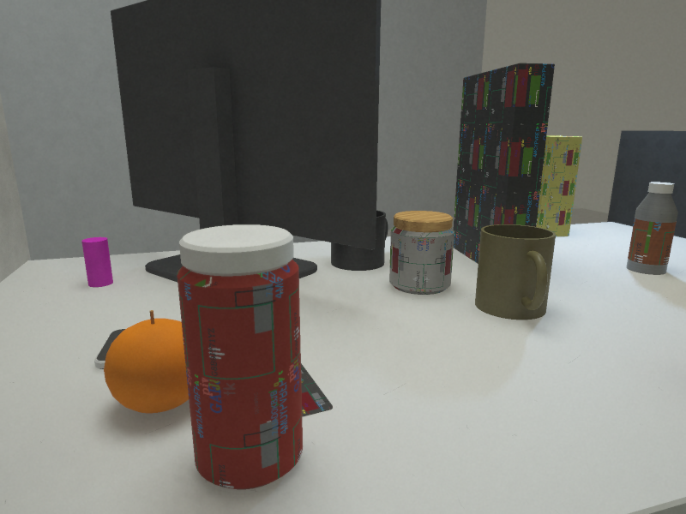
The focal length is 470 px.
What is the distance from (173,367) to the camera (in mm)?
325

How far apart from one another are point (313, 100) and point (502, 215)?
30.6 cm

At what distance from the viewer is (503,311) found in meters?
0.524

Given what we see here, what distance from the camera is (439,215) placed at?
1.995 ft

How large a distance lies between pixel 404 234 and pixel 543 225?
0.454 metres

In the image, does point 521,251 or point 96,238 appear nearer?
point 521,251

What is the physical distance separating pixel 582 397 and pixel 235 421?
0.903ft

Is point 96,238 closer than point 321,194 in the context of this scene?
No

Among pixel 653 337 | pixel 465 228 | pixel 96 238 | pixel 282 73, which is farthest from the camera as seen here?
pixel 465 228

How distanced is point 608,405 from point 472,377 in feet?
0.338

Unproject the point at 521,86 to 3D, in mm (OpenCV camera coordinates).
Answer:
(230, -219, 601)

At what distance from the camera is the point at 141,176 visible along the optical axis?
0.790 m

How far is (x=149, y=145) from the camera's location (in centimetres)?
75.5

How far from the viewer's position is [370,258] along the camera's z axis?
0.699m

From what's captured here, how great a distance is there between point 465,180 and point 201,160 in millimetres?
418

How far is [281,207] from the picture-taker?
60.4 cm

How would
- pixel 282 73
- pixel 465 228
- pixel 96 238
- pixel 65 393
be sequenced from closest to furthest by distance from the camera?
pixel 65 393, pixel 282 73, pixel 96 238, pixel 465 228

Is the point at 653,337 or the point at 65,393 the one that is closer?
the point at 65,393

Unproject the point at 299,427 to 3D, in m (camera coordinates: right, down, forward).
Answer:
(-0.027, 0.105, 0.288)

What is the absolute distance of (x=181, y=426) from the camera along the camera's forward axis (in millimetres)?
334

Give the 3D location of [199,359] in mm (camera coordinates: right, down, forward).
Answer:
(-78, 55, 252)

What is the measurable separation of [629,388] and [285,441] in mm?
291

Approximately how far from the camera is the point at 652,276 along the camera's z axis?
2.225 ft
